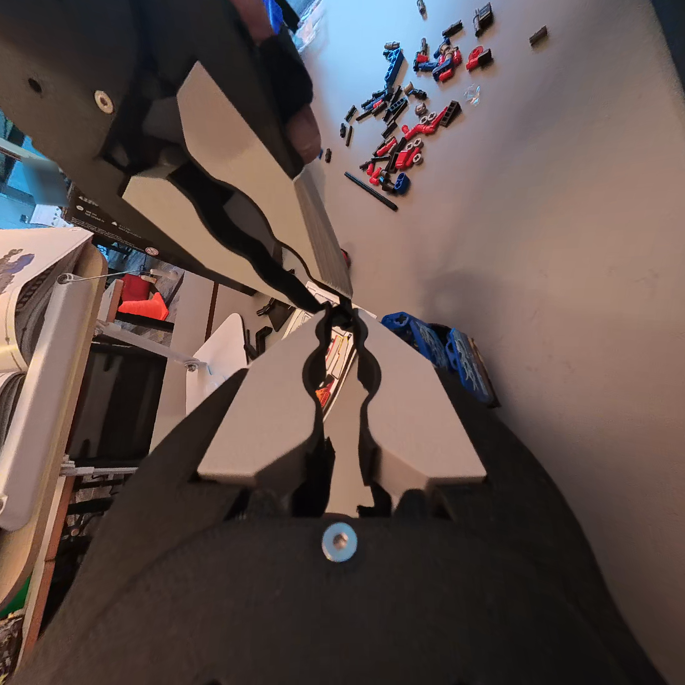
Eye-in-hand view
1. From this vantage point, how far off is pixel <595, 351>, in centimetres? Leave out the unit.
14.4
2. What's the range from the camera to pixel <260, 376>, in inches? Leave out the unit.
3.6
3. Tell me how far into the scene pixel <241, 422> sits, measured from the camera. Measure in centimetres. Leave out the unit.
7.6
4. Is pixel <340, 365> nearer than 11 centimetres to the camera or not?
Nope.
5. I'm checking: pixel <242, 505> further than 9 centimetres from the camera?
Nope.
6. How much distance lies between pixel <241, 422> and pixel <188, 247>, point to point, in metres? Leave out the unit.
0.101
